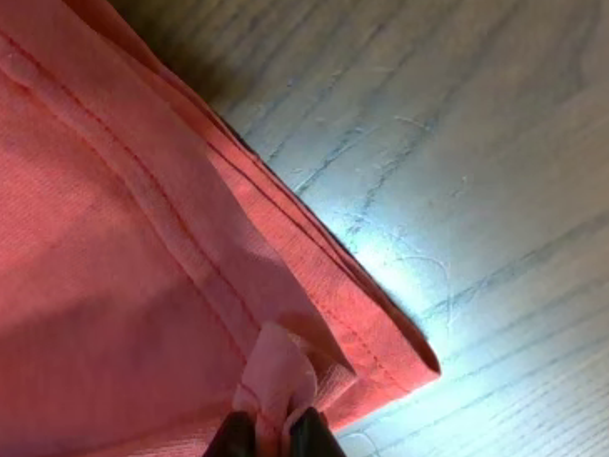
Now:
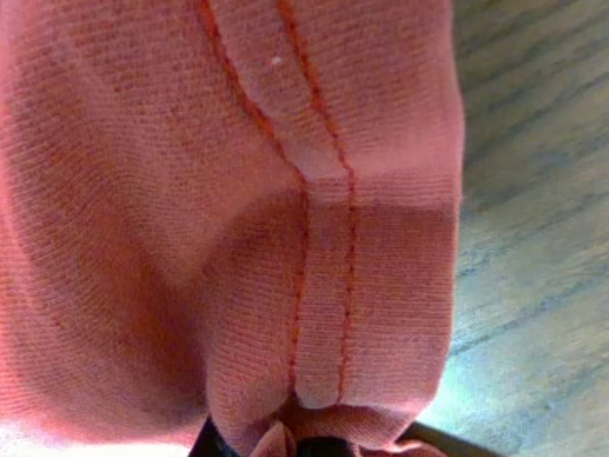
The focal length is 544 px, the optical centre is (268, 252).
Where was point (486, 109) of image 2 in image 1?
[241, 62]
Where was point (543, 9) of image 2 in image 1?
[247, 0]
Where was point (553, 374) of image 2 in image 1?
[354, 200]
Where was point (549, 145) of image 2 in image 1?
[286, 70]
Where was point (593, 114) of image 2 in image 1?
[302, 45]
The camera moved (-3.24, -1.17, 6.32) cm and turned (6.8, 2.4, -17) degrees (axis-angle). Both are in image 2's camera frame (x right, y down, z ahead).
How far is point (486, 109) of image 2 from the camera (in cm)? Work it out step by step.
Match in image 1: (241, 62)
Lens distortion: small
With the camera's turn undone = (241, 62) rotated by (-6.8, -2.4, 17) degrees = (265, 128)
Shift in x = 265 - 486 = -221 px
Pixels from centre = 265 - 268 = -3 px
Depth = (focal length * move right - pixels from centre * move ahead) / shift = (544 * (-3.24) - (-3) * 6.32) / (-221) = (-1762.56 - (-18.96)) / (-221) = -1743.6 / (-221) = 7.9 cm
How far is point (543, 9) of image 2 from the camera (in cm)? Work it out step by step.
Match in image 1: (247, 0)
Lens distortion: small
With the camera's turn undone = (247, 0) rotated by (-6.8, -2.4, 17) degrees = (288, 75)
Shift in x = 288 - 543 = -255 px
Pixels from centre = 288 - 268 = 20 px
Depth = (focal length * move right - pixels from centre * move ahead) / shift = (544 * (-3.24) - 20 * 6.32) / (-255) = (-1762.56 - 126.4) / (-255) = -1888.96 / (-255) = 7.4 cm
